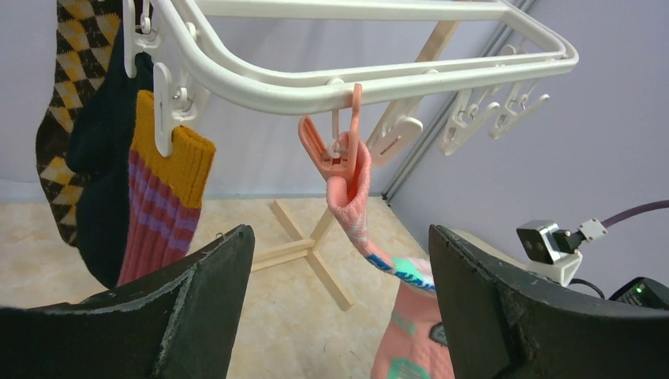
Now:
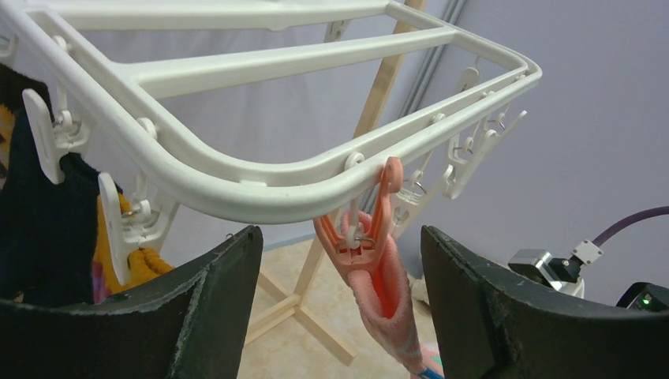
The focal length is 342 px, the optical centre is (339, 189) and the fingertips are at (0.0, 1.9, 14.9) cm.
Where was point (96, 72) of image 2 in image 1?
out of view
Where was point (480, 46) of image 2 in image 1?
[527, 26]
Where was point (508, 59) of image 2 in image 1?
[549, 42]
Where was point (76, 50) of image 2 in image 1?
out of view
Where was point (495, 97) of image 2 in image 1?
[503, 69]
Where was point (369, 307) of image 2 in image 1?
[333, 201]
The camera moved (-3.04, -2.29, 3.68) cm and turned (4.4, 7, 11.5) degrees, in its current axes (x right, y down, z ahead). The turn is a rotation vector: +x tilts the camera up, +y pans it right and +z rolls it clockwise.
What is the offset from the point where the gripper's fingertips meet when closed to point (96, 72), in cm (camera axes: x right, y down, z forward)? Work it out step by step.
Same point in image 1: out of view, so can't triangulate
Estimated depth ≈ 13.8 cm
Right of the camera ≈ -10.0 cm
Down from the camera ≈ -4.8 cm
From the fingertips = (right, down, depth) - fingertips = (-10.0, -4.8, 13.8) - (0.0, 1.9, 14.9) = (-10.0, -6.7, -1.1) cm
Between the fingers? no
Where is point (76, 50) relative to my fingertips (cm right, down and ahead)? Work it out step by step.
Same point in image 1: out of view, so can't triangulate
Estimated depth ≈ 14.4 cm
Right of the camera ≈ -11.3 cm
Down from the camera ≈ -5.9 cm
From the fingertips = (right, down, depth) - fingertips = (-11.3, -5.9, 14.4) - (0.0, 1.9, 14.9) = (-11.3, -7.8, -0.5) cm
Between the fingers? no
